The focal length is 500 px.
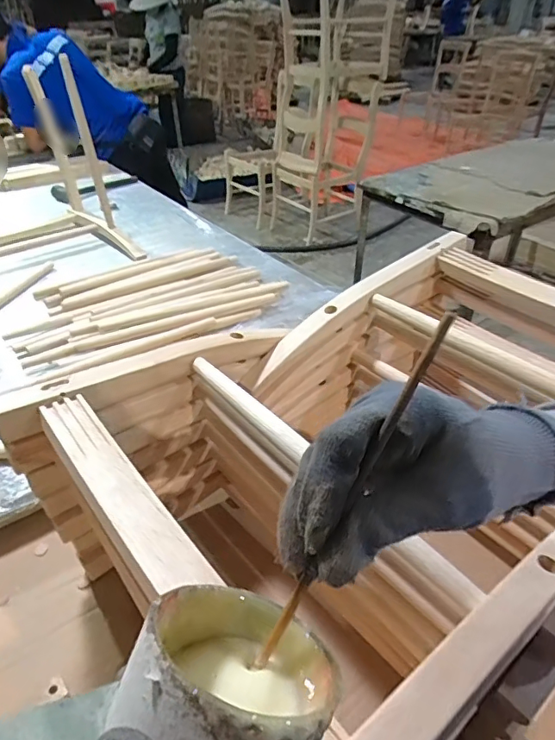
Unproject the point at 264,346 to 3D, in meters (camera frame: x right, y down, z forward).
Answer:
(-0.018, -0.032, 0.677)

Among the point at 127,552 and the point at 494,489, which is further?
the point at 127,552

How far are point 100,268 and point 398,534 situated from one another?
5.006ft

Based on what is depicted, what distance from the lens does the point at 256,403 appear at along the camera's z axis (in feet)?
1.76

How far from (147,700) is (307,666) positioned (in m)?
0.07

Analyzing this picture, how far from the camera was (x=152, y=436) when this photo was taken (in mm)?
648

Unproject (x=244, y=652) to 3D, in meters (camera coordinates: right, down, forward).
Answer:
(-0.016, 0.133, 0.234)

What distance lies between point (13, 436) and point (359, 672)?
46.8 centimetres

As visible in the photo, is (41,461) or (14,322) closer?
(41,461)

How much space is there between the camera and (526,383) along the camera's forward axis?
1.917ft

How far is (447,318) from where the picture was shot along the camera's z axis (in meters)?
0.18

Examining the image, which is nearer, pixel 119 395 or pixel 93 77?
pixel 119 395

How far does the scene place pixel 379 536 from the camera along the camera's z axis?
0.20 m

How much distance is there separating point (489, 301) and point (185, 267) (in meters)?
0.78

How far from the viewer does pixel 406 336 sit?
2.372ft

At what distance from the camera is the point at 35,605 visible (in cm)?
66.7

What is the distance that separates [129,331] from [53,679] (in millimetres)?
622

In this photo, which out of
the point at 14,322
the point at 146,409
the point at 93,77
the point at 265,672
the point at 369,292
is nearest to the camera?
the point at 265,672

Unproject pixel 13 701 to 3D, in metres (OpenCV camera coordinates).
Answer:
(-0.299, 0.375, 0.563)

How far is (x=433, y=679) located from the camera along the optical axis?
1.011 ft

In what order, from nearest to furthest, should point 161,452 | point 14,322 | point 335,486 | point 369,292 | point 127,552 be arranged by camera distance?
point 335,486, point 127,552, point 161,452, point 369,292, point 14,322

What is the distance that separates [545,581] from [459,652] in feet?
0.35

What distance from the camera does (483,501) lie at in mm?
206
